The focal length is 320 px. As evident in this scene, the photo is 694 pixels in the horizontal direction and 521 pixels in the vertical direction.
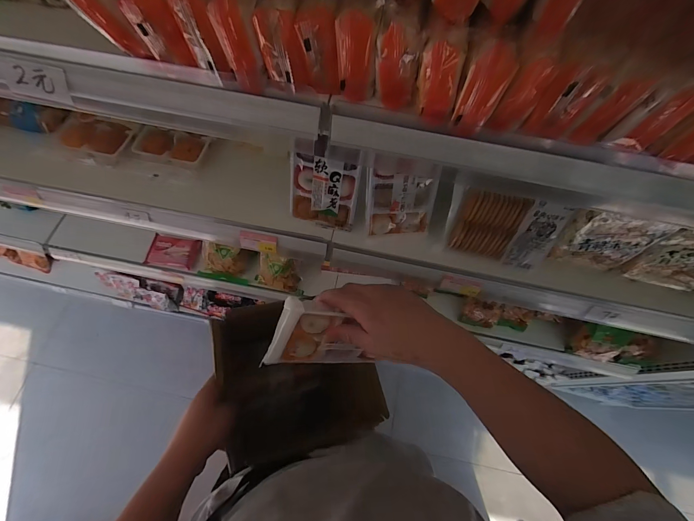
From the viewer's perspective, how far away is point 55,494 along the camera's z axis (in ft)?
4.282

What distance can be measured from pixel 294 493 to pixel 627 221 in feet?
1.844

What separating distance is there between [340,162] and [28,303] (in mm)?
1845

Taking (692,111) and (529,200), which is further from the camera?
(529,200)

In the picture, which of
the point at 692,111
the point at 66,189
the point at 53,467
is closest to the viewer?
the point at 692,111

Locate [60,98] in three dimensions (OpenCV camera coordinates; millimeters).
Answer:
(-300, -169, 337)

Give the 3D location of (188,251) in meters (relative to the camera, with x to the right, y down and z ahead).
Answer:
(-0.486, -0.028, 0.987)

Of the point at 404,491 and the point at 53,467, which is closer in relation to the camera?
the point at 404,491

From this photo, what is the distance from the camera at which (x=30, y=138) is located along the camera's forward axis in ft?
2.064

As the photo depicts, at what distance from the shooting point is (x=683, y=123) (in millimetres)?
249

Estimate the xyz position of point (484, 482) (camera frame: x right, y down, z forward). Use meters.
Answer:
(0.614, 0.988, 1.437)

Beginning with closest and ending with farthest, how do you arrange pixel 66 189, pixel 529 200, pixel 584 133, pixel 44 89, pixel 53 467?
pixel 584 133 → pixel 44 89 → pixel 529 200 → pixel 66 189 → pixel 53 467

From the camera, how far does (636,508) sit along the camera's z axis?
296 millimetres

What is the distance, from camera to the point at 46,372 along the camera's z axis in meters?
1.440

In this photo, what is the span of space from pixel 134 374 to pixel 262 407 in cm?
127.5

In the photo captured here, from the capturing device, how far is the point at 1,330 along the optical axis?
150.2 centimetres

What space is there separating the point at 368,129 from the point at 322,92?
18.0 centimetres

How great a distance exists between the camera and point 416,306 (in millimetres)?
381

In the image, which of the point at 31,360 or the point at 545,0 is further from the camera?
the point at 31,360

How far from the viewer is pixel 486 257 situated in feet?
1.889

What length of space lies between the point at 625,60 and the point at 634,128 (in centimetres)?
5.6

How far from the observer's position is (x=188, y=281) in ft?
3.293

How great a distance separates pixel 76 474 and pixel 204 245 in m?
1.270
